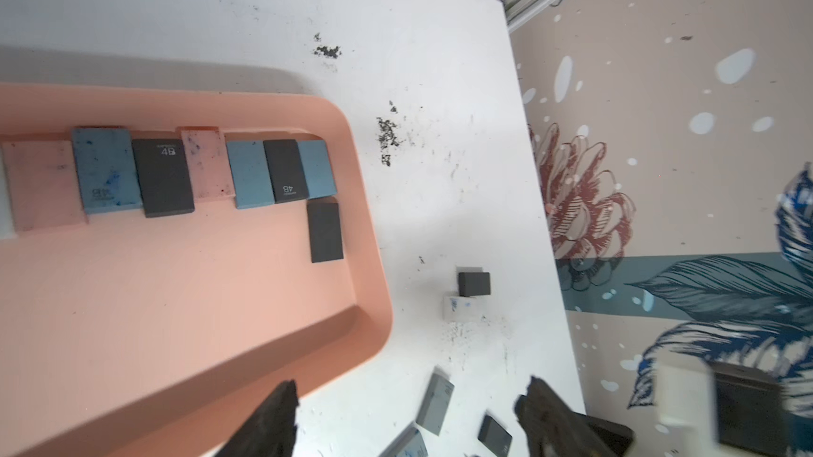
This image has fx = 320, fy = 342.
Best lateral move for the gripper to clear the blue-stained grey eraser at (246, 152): right.
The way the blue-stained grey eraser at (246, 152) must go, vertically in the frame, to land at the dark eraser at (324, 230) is down.
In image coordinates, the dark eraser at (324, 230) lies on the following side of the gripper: left.
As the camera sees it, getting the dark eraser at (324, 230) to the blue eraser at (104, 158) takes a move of 10.4 centimetres left, 4.2 centimetres up and 7.7 centimetres back.
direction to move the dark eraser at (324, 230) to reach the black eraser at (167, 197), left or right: left
